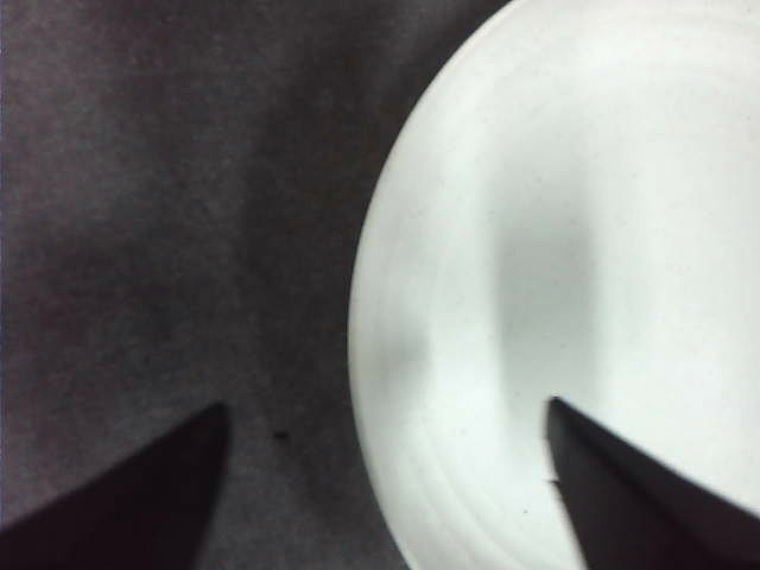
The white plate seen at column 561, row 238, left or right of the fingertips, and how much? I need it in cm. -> 4.9 centimeters to the right
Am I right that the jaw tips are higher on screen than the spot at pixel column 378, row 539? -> Yes
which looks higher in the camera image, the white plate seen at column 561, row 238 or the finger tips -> The white plate seen at column 561, row 238
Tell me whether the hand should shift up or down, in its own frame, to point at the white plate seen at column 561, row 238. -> Up
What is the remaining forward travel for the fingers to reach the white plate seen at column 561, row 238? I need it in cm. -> About 4.6 centimeters
